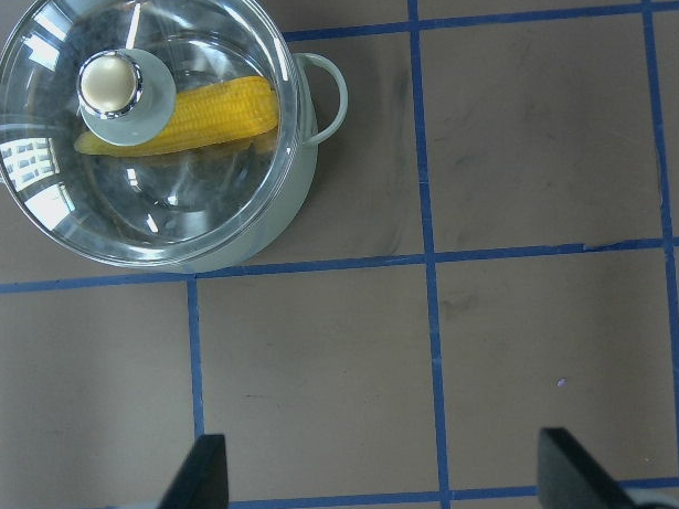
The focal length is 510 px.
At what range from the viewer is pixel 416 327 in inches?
20.07

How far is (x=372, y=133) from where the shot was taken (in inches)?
20.21

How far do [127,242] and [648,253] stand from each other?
48.4 centimetres

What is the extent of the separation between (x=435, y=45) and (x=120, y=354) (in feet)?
1.469

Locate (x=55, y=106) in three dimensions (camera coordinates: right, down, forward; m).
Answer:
(-0.237, -0.124, 0.426)

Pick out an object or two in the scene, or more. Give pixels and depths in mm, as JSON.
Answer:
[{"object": "lid", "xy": [195, 199], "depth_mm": 470}, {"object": "corn", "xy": [218, 110], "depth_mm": 427}]

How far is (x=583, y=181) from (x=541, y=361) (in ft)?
0.602

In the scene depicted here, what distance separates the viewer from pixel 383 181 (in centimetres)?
51.2

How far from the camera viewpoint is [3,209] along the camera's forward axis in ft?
1.740

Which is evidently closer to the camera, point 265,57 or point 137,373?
point 265,57

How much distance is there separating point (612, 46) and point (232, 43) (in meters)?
0.371

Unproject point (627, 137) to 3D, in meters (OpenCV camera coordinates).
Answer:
(0.286, -0.116, 0.502)

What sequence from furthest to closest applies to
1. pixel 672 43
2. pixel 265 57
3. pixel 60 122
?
pixel 672 43, pixel 60 122, pixel 265 57

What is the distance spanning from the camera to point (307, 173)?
0.465 meters

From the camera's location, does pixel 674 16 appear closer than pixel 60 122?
No

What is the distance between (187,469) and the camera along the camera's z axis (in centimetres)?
12.3

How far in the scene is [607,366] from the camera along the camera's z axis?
501mm

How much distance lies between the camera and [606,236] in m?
0.502
